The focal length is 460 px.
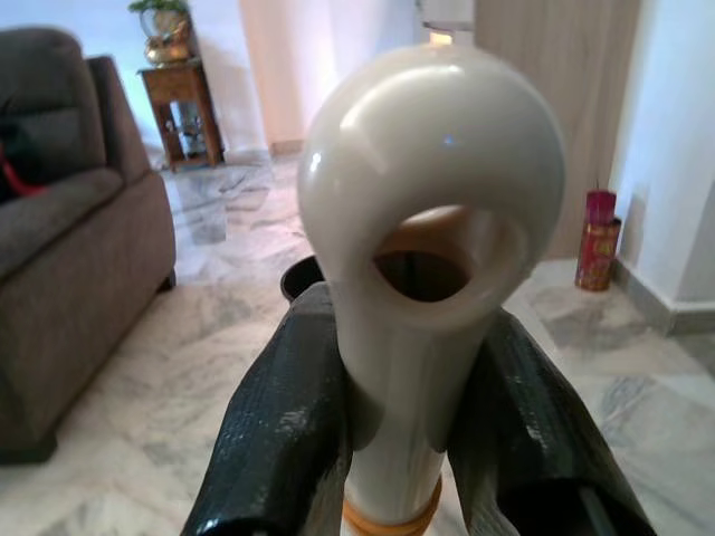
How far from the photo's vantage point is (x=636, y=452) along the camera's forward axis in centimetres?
93.4

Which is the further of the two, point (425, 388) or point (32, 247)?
point (32, 247)

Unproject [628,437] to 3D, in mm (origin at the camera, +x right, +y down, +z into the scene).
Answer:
(567, 365, 961)

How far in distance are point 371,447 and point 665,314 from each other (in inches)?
53.44

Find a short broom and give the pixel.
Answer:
[430,223]

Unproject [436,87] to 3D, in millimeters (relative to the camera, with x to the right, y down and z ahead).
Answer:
(12, -28, 72)

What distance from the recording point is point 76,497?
3.233 ft

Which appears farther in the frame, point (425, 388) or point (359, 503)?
point (359, 503)

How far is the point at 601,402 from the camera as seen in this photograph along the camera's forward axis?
3.401 feet

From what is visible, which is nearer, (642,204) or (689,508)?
(689,508)

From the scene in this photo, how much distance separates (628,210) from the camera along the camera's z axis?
4.372 ft

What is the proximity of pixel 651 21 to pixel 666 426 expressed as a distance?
991 mm

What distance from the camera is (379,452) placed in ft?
0.258

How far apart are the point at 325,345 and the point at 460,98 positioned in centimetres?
4.4

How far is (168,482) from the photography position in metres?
0.993

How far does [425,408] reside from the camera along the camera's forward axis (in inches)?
2.67

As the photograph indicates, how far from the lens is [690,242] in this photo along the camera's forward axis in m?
1.077
